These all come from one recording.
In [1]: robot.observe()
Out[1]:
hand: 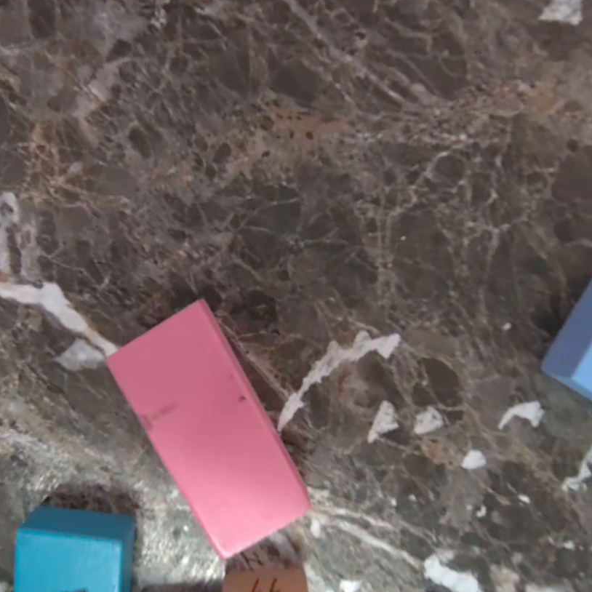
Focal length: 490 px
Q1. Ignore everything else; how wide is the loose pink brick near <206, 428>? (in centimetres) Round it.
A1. 3

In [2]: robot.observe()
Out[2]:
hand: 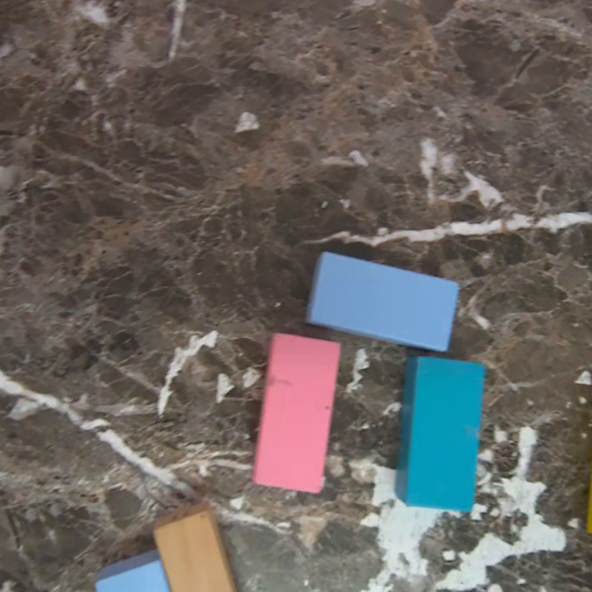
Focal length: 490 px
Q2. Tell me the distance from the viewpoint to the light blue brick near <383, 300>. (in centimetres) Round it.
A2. 21

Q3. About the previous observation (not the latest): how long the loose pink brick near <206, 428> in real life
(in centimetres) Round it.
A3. 6

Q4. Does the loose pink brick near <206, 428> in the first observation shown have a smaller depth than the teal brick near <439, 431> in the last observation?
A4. Yes

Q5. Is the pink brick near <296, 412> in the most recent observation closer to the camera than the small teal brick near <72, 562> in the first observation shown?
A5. No

